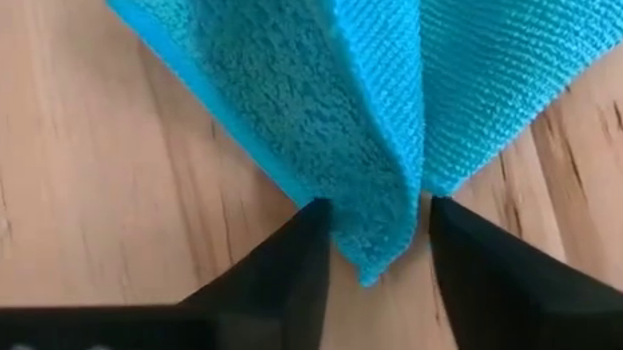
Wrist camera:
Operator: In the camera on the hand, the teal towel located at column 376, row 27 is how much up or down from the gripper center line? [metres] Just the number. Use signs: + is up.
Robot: +0.046
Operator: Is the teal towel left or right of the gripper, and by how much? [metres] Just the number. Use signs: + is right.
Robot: -0.004
